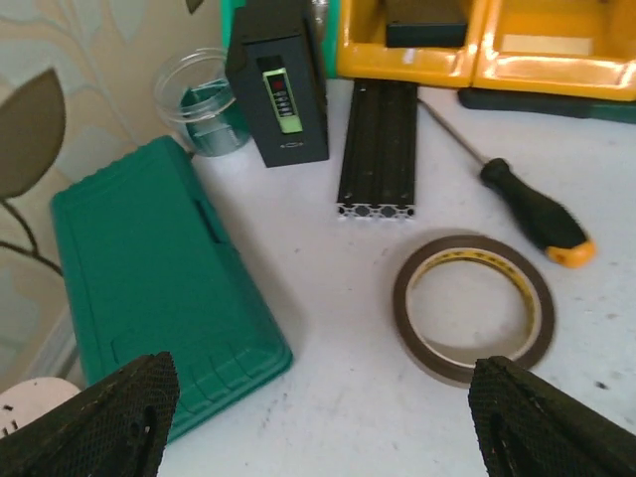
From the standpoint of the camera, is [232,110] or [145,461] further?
[232,110]

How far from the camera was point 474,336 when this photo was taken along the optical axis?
25.1 centimetres

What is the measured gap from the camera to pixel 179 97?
0.357 metres

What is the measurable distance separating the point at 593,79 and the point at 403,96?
14.7cm

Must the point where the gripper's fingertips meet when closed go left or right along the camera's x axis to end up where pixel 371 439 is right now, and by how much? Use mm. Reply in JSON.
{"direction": "right", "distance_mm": 28}

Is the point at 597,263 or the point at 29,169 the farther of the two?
the point at 29,169

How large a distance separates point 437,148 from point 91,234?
0.284 metres

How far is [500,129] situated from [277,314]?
0.240m

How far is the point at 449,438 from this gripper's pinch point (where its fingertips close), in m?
0.170

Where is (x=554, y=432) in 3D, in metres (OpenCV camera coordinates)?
(0.037, 0.031, 0.062)

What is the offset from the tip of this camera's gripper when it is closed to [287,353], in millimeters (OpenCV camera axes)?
(-24, 35, 147)

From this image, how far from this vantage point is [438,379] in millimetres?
239

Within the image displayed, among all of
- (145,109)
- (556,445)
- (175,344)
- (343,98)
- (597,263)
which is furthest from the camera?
(145,109)

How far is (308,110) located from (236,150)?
0.103m

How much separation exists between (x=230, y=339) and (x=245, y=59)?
183 millimetres

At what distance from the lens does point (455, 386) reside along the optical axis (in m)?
0.237

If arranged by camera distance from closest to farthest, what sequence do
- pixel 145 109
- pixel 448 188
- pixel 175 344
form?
pixel 175 344, pixel 448 188, pixel 145 109

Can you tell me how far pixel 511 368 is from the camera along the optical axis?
0.080m

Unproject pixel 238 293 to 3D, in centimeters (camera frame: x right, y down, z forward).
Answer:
(-5.4, 3.2, 24.5)

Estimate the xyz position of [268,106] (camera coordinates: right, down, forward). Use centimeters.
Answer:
(-4.2, -10.2, 28.9)

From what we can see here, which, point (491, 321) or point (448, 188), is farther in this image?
point (448, 188)

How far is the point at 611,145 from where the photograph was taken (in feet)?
0.990

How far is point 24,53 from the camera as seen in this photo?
0.296 m

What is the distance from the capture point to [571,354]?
23.6cm

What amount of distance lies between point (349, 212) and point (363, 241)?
2.6 centimetres

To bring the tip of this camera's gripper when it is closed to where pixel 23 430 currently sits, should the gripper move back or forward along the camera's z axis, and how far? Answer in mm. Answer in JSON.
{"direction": "back", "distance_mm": 37}

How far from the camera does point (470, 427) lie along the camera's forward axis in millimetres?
227
